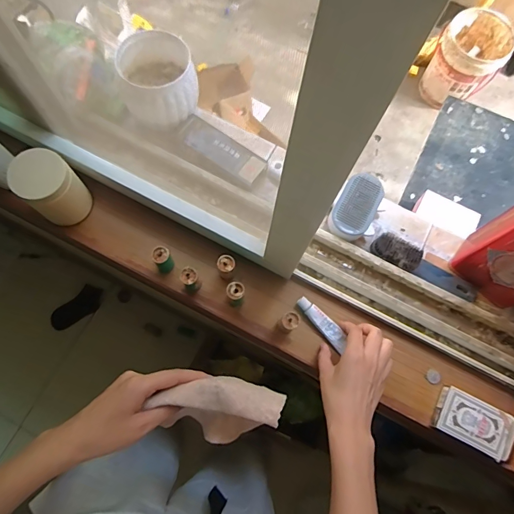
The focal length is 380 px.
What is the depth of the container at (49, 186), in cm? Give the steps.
Endpoints: (14, 156), (88, 215)
Physical size ≈ 12.6 cm
Size in the image = √((88 - 14)² + (215 - 156)²) = 95 px
Distance from the camera = focal length · physical size / size in the image = 380 · 12.6 / 95 = 50.4 cm
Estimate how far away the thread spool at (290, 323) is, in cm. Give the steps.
Endpoints: (279, 329), (298, 315)
Physical size ≈ 3.2 cm
Size in the image = √((298 - 279)² + (329 - 315)²) = 24 px
Distance from the camera = focal length · physical size / size in the image = 380 · 3.2 / 24 = 50.7 cm
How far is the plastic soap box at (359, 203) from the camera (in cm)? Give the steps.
Endpoints: (371, 174), (340, 238)
Physical size ≈ 10.5 cm
Size in the image = √((371 - 340)² + (238 - 174)²) = 71 px
Distance from the camera = focal length · physical size / size in the image = 380 · 10.5 / 71 = 56.2 cm
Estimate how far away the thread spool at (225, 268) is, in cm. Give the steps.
Endpoints: (225, 254), (225, 280)
Physical size ≈ 3.5 cm
Size in the image = 280 - 254 = 26 px
Distance from the camera = focal length · physical size / size in the image = 380 · 3.5 / 26 = 51.2 cm
